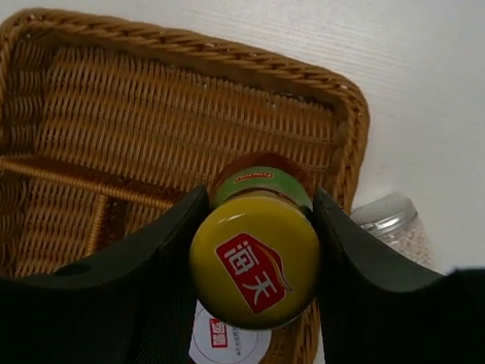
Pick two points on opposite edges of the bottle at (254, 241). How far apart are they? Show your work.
Physical size ≈ 2.9 cm
Endpoints: (193, 241), (317, 241)
Apparent size = 317 − 193 = 124 px
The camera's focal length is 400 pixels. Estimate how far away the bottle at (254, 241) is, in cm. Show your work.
Distance from the camera = focal length × physical size / apparent size = 400 × 2.9 / 124 = 9.4 cm
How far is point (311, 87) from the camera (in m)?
0.30
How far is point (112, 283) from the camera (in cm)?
3.4
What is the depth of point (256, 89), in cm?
35.1
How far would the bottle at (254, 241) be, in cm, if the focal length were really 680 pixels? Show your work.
Distance from the camera = focal length × physical size / apparent size = 680 × 2.9 / 124 = 15.9 cm
